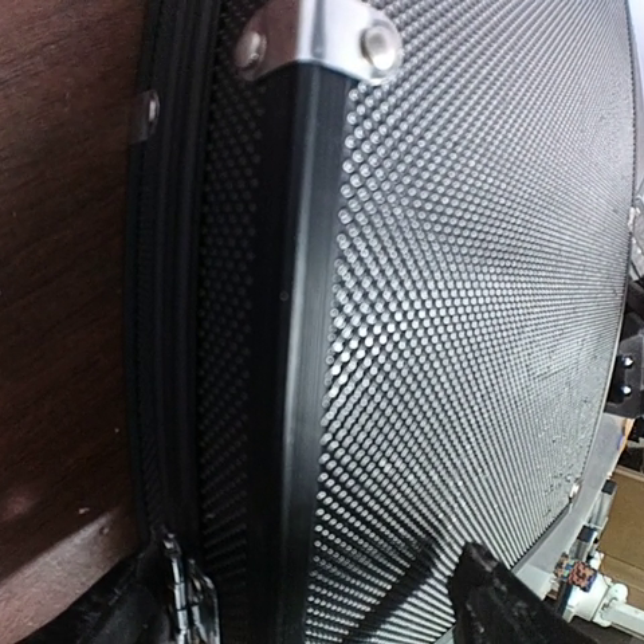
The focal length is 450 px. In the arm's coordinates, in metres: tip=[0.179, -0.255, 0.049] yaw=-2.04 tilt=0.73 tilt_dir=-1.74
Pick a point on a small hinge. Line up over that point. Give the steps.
Small hinge: pixel (346, 36)
Where the gripper would land: (311, 569)
Offset right in the picture ≈ -0.008 m, ignoring height (the point only appears right of the landing spot because of the viewpoint)
Offset up in the picture ≈ 0.101 m
Picture right, in the arm's axes = (cos(yaw), sin(yaw)) = (cos(-2.04), sin(-2.04)) = (-0.452, -0.892)
Picture up, in the arm's axes = (-sin(yaw), cos(yaw)) = (0.892, -0.452)
Move = offset right * picture right + offset up * picture up = -0.008 * (-0.452, -0.892) + 0.101 * (0.892, -0.452) = (0.094, -0.039) m
New position = tip + move = (0.179, -0.255) + (0.094, -0.039) = (0.273, -0.294) m
Length of the move = sqrt(0.094^2 + (-0.039)^2) = 0.102 m
Lined up before the move (within 0.02 m)? 0.102 >= 0.02, so no
